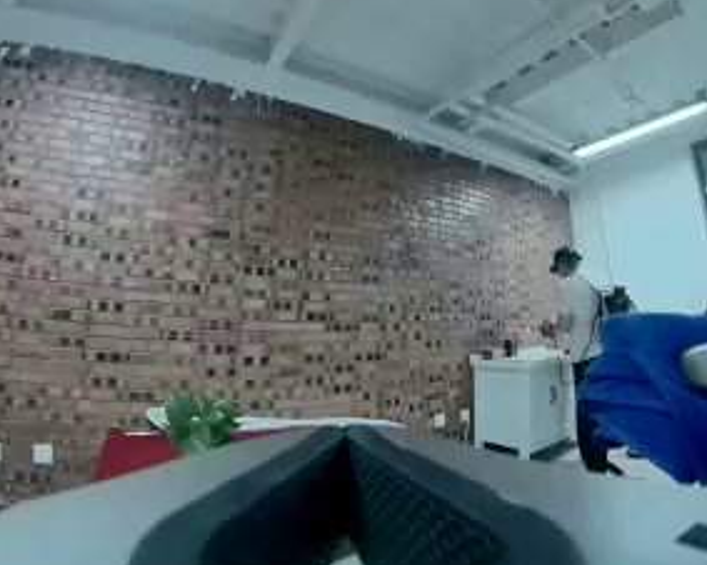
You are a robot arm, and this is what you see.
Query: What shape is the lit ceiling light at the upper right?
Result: A long, straight strip
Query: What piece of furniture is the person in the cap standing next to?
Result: A white cabinet
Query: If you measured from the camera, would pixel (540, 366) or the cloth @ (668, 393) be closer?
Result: The cloth @ (668, 393).
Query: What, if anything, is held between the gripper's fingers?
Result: The gripper doesn't appear to be holding anything.
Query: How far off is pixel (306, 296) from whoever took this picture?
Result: Roughly 247 cm.
